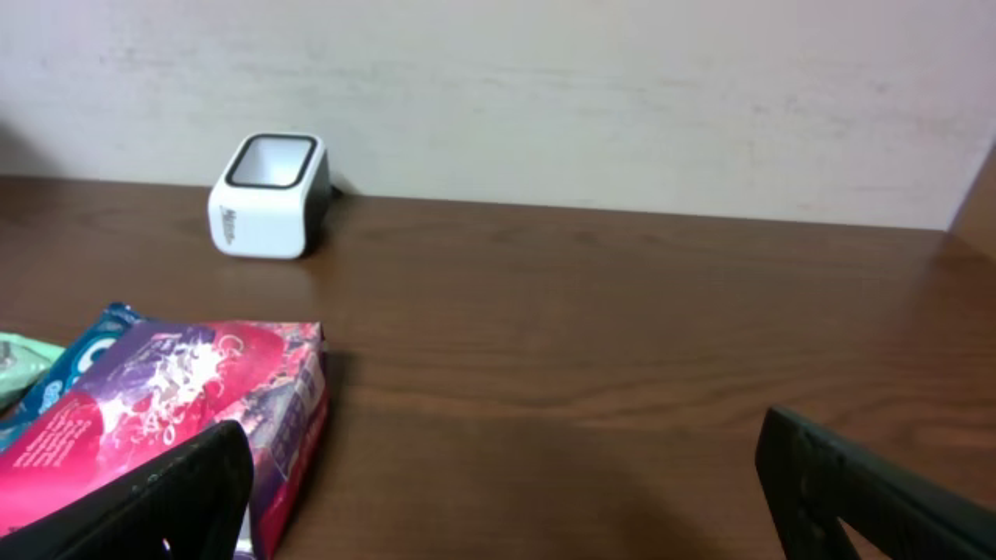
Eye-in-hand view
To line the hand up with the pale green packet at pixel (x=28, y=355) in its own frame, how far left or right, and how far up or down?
Left: 0.295 m, down: 0.104 m
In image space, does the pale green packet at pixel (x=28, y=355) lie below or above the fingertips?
Above
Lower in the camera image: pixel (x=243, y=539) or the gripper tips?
Pixel (x=243, y=539)
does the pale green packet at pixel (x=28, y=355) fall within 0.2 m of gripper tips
No
